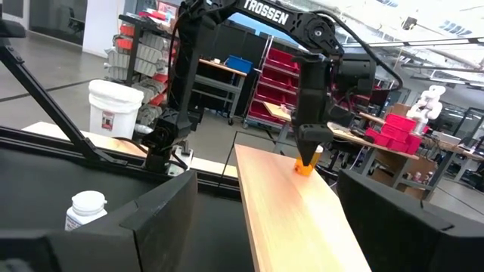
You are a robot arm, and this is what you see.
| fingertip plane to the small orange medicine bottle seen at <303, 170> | 36.5 cm. |
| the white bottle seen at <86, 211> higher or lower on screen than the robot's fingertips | Lower. |
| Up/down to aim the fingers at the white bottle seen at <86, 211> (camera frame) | Down. |
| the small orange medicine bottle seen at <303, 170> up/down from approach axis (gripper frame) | Down 19.3 cm. |
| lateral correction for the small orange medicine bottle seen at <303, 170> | Right 11.7 cm. |
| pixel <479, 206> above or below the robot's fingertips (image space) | Below. |
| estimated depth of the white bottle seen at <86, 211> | 34.0 cm. |
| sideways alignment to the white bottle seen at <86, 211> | Left 23.1 cm. |
